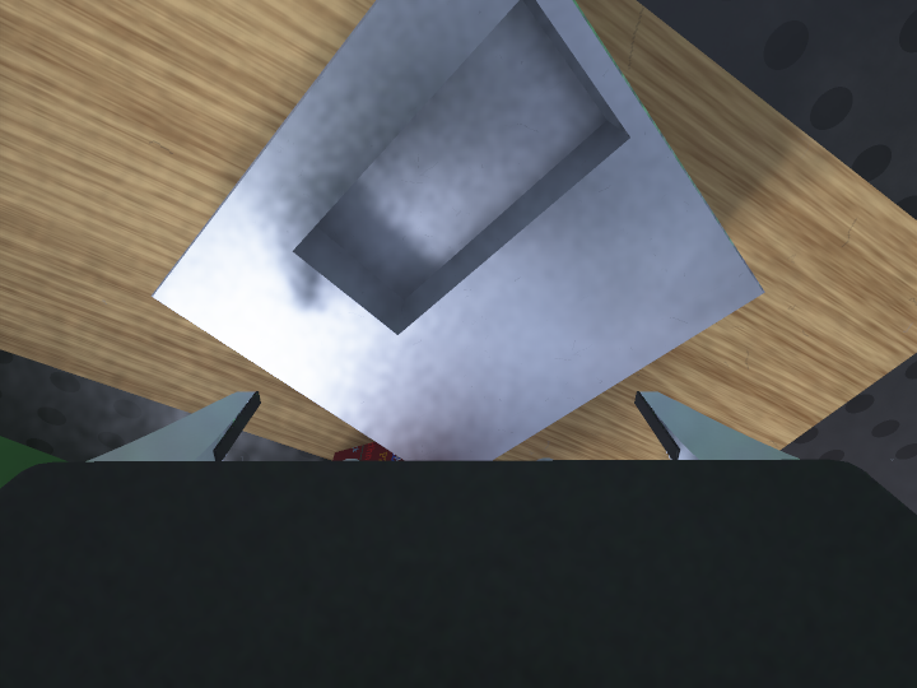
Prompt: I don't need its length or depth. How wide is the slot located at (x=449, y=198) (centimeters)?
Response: 3.9 cm.

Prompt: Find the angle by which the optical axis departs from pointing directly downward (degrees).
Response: 36°.

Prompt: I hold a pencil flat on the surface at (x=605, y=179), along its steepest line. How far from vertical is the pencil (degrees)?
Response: 90°.

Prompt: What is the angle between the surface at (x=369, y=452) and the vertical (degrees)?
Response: 0°.

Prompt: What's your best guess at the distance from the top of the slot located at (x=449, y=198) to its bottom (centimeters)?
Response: 2.2 cm.

